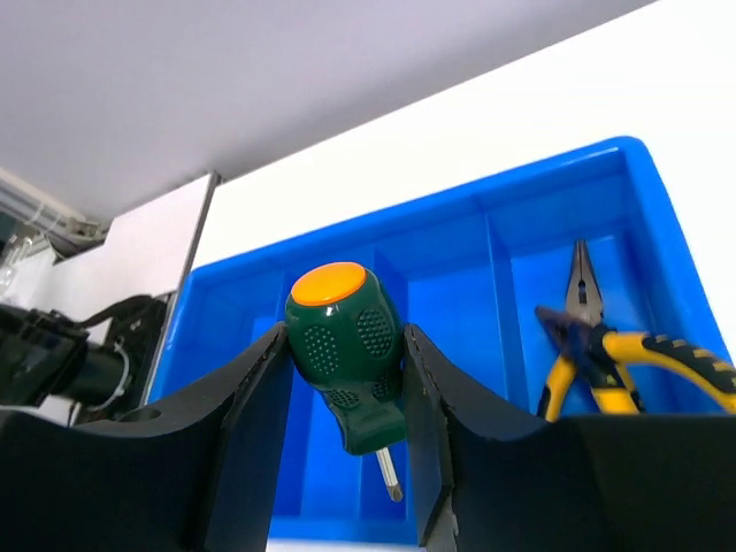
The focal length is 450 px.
Input: Find which of point (672,94) and point (36,382) lies farther from the camera.
Output: point (36,382)
Input: Of point (424,435) and point (45,282), which lies nearer to the camera?
Output: point (424,435)
Input: Depth of point (123,400) from the viewer?
Output: about 46.6 cm
Input: From the camera, how far is point (313,259)?
Output: about 34.5 cm
Input: Distance of point (485,516) from the lens?
Output: about 5.3 cm
